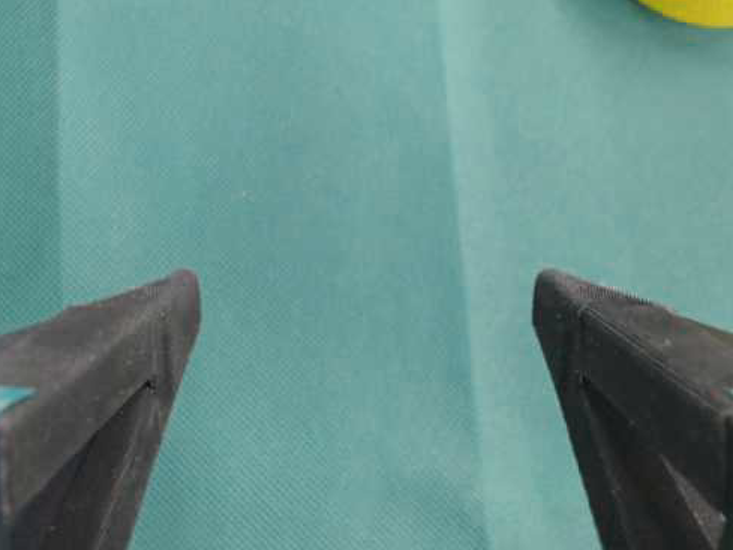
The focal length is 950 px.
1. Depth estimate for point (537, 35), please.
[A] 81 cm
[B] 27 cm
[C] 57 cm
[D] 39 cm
B
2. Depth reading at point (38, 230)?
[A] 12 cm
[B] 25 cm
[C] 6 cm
B
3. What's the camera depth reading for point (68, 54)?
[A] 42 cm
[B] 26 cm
B
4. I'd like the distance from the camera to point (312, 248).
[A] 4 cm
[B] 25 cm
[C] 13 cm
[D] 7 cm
B
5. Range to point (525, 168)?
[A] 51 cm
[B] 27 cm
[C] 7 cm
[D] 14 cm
B
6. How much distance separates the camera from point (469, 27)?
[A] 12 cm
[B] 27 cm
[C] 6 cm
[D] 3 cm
B
